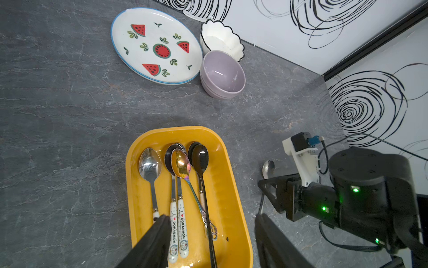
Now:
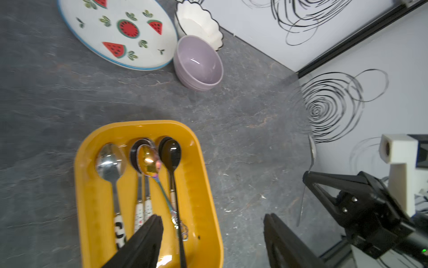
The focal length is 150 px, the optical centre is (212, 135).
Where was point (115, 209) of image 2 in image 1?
[153, 206]
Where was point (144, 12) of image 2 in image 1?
[174, 35]
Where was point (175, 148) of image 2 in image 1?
[203, 152]
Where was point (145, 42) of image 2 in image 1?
[175, 60]
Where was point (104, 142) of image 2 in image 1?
[145, 146]
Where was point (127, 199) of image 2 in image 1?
[163, 197]
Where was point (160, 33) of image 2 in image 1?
[187, 51]
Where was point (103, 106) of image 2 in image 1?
[143, 117]
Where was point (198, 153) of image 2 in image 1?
[225, 156]
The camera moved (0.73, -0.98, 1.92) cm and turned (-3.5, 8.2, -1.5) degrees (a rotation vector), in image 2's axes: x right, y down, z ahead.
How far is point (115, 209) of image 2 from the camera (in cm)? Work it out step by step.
In image 1: (153, 206)
Lens distortion: small, but non-square pixels can throw off triangulation
Depth ≈ 22.3 cm
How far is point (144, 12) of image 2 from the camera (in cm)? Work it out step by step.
In image 1: (174, 35)
Lens distortion: small, but non-square pixels can throw off triangulation
Depth ≈ 34.3 cm
